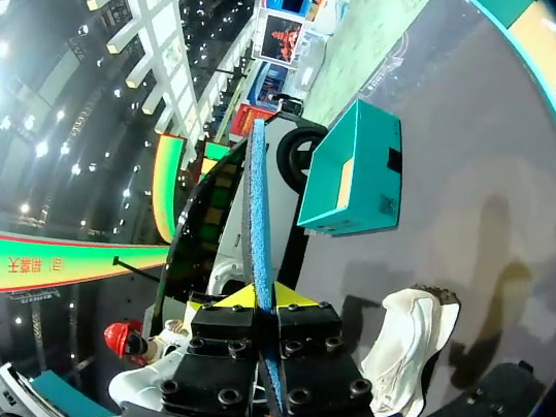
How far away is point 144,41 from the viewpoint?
4.141m

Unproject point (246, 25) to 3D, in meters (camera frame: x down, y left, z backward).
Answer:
(-7.396, 1.168, -6.483)

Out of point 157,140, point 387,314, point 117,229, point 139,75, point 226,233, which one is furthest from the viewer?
point 157,140

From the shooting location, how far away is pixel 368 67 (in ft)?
8.129

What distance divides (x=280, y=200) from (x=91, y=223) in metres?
5.831

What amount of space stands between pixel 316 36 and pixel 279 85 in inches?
99.92

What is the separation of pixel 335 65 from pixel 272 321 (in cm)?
543.5

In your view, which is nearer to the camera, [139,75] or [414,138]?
[414,138]

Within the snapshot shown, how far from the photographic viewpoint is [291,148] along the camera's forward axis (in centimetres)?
297.5

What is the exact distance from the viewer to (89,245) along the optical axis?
4.509 metres

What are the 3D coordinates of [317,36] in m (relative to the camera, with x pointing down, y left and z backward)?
(-4.839, -1.191, -4.726)

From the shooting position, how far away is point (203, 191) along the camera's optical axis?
2777 millimetres

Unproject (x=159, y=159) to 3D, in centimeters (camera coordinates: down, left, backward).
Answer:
(-166.1, 400.1, -651.3)

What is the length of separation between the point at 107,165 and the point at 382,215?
7001 millimetres

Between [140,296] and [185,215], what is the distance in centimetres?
506.7

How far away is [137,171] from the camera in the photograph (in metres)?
6.242

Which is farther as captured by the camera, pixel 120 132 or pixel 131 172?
pixel 131 172

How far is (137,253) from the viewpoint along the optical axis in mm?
6238

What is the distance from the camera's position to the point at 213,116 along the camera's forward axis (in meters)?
7.539

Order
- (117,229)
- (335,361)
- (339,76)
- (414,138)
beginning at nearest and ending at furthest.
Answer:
1. (335,361)
2. (414,138)
3. (339,76)
4. (117,229)

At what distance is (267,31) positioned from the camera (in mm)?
5378

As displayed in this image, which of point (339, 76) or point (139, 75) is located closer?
point (339, 76)

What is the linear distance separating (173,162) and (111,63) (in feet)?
13.066
